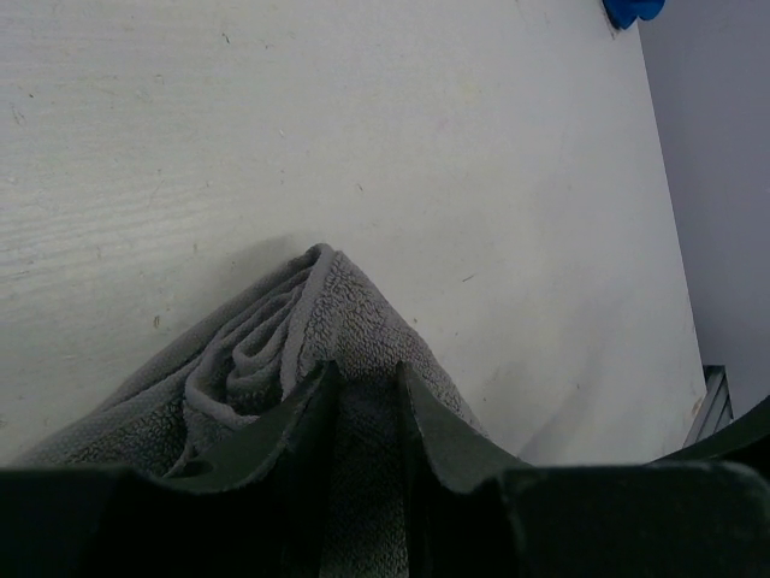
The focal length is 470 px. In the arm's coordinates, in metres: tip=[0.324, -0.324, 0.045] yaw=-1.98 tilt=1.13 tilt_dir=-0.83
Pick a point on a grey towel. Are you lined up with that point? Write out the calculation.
Grey towel: pixel (314, 312)
Where the gripper would land if lowered vertically: (366, 370)
Offset right in the image ≈ -0.016 m
Offset up in the image ≈ 0.018 m
Image right, in the arm's axes = (cos(yaw), sin(yaw)) = (cos(-1.98), sin(-1.98)) = (-0.398, -0.917)
Image up, in the arm's axes = (-sin(yaw), cos(yaw)) = (0.917, -0.398)
Move = offset right × image right + offset up × image up = -0.016 × (-0.398, -0.917) + 0.018 × (0.917, -0.398) = (0.023, 0.008) m
Target = tip + move = (0.324, -0.324) + (0.023, 0.008) = (0.347, -0.316) m
Length of the move = √(0.023² + 0.008²) = 0.024 m
Lined up (within 0.02 m)? 0.024 ≥ 0.02, so no
